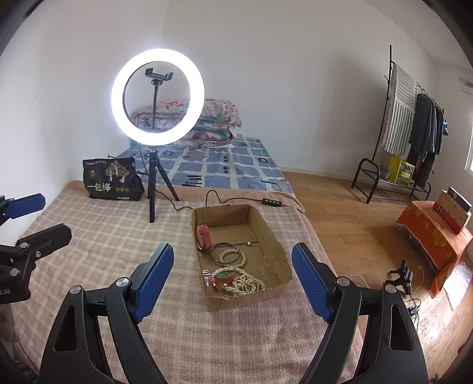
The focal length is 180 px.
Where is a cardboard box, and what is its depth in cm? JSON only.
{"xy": [235, 224], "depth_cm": 51.0}
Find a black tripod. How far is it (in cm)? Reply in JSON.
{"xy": [158, 79], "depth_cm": 33.4}
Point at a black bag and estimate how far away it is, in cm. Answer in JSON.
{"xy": [112, 179], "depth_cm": 52.1}
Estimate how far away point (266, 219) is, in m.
0.550
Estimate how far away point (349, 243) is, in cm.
94.5
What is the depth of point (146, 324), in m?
0.238
